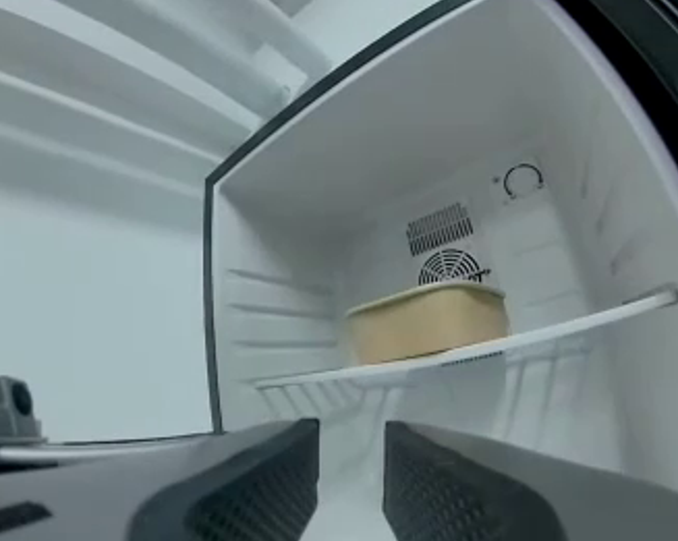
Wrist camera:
Input: Estimate the distance that separates the spot at pixel (336, 139) and the spot at pixel (227, 291).
A: 0.11 m
B: 0.36 m
C: 0.20 m
D: 0.06 m
Output: C
Input: Estimate the distance that separates the spot at pixel (641, 367) and the spot at pixel (403, 77).
A: 0.20 m
B: 0.33 m
Output: B
Input: Estimate the distance that separates the spot at pixel (276, 399) and the spot at pixel (129, 251).
A: 1.27 m
B: 0.71 m
Output: B
Input: I'd like the distance from the camera to the spot at pixel (336, 139).
A: 0.95 m
B: 0.55 m
C: 0.32 m
Output: C
Input: Check the photo: how much farther is the spot at pixel (129, 251) than the spot at pixel (403, 77)?
A: 1.14 m
B: 0.54 m
Output: B
Input: the depth at the spot at pixel (276, 399)?
A: 0.16 m
B: 0.33 m
Output: B
Input: Looking at this photo, what's the depth of the spot at pixel (227, 291)?
A: 1.08 m
B: 0.33 m
C: 0.19 m
D: 0.60 m
Output: B
